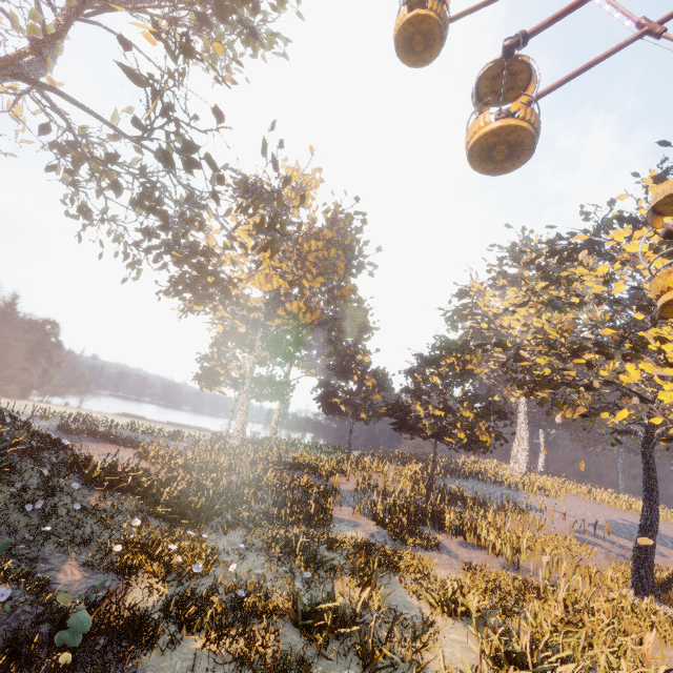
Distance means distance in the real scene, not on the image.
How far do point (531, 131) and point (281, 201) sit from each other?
1094 centimetres

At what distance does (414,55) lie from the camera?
1131 cm

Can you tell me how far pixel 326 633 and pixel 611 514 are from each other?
1425 inches

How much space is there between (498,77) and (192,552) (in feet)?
53.7

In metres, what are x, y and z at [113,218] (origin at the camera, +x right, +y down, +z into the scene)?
(-15.88, -8.40, 23.91)

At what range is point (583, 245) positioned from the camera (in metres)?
17.5

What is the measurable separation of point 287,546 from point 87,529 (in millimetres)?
6629

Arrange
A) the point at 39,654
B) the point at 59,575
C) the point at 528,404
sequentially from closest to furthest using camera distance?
the point at 39,654 < the point at 59,575 < the point at 528,404

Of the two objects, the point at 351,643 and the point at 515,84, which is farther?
the point at 515,84

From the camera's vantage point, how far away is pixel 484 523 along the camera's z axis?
19.9 metres

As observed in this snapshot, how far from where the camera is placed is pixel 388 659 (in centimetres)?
769

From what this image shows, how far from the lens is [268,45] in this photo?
21984 millimetres

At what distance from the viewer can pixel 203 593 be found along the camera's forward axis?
28.3 ft

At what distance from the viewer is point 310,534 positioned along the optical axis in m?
14.9

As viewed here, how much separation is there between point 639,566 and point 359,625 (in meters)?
13.7

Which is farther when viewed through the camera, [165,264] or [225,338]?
[225,338]

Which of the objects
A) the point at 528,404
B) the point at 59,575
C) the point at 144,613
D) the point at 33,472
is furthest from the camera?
the point at 528,404

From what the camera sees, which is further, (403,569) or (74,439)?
(74,439)

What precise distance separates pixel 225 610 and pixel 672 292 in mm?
11755

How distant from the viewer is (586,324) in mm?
18984

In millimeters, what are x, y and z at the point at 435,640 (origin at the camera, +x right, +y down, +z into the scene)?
(2538, 7775, 8594)

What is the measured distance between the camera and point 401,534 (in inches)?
682

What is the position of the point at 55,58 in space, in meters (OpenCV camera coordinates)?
(-12.67, -12.53, 15.16)
